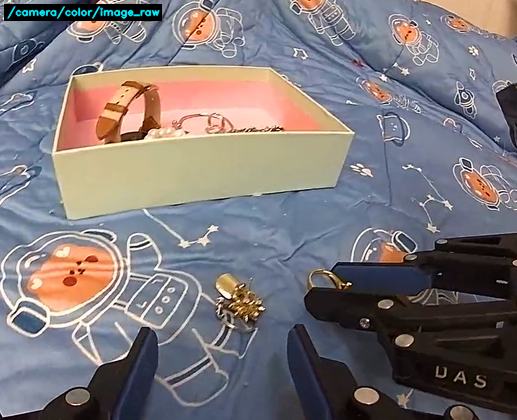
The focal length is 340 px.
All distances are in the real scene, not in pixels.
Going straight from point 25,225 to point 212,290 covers 12 cm.
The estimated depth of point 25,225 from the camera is 16 cm.
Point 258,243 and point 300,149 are 7 cm apart.
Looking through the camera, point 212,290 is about 16 cm away.
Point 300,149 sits 22 cm from the camera.
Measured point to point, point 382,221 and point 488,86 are 53 cm apart.
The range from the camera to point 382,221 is 24 cm.
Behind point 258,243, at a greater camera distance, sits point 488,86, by 32 cm.
